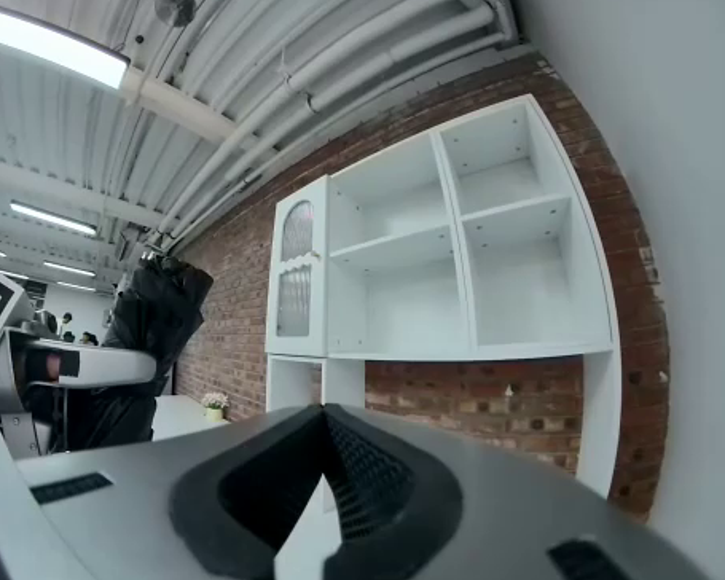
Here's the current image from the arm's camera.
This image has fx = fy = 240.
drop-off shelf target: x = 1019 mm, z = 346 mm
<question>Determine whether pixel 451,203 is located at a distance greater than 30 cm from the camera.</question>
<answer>yes</answer>
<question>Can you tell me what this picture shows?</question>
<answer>It is a wide-angle indoor view past a dark gripper, with a white shelving unit against a wall, a large black wrapped shape to the left, and pipes and strip lights overhead.</answer>
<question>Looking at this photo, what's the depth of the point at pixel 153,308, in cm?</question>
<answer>16.1 cm</answer>
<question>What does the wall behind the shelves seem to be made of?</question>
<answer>It seems to be made of brick.</answer>
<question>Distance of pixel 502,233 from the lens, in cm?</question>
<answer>61.8 cm</answer>
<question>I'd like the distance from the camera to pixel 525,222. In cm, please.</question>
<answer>55.8 cm</answer>
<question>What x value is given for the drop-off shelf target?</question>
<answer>1019 mm</answer>
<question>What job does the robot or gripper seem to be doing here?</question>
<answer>No clear task is visible, as the gripper isn't plainly holding anything.</answer>
